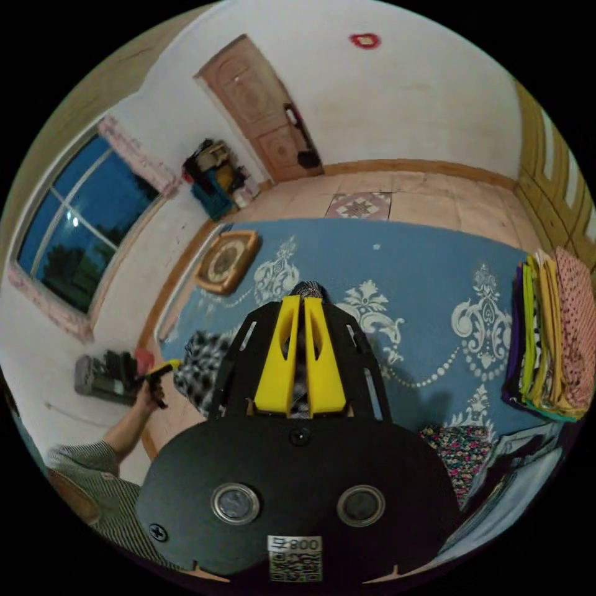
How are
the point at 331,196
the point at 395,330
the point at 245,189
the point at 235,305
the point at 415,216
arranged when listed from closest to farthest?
the point at 395,330
the point at 235,305
the point at 415,216
the point at 331,196
the point at 245,189

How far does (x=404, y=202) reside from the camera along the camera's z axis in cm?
158.1

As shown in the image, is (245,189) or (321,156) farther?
(245,189)

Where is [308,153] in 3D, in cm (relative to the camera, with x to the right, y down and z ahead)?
(14.3, -243.1, 219.4)

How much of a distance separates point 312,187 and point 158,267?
3.538 m

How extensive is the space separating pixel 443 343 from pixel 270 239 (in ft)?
3.497

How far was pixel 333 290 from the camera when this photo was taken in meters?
0.727

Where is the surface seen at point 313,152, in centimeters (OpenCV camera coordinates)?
(22.1, -243.1, 216.2)

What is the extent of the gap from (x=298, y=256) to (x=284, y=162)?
2964mm

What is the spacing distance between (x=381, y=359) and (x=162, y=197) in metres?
4.538

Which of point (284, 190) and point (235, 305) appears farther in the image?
point (284, 190)

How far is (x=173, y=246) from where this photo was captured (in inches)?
124.76

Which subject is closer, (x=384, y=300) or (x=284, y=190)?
(x=384, y=300)

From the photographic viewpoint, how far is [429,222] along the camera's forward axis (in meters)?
1.328

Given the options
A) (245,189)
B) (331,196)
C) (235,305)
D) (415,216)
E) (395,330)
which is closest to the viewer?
(395,330)

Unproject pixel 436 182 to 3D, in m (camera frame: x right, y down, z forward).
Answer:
(1.770, -1.567, 1.492)

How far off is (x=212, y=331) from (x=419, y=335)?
41.35 inches

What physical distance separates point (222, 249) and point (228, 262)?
211 mm

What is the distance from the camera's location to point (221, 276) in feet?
3.425

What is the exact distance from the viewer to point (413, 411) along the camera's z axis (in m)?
0.417

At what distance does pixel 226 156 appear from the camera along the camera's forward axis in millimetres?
2495

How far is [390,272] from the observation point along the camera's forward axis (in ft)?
2.109

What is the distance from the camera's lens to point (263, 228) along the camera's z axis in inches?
46.19
